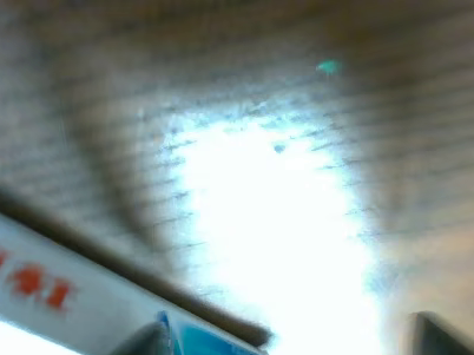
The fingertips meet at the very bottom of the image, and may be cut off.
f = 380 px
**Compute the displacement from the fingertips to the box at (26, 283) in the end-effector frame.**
left: 5.5 centimetres; up: 2.3 centimetres; back: 0.4 centimetres

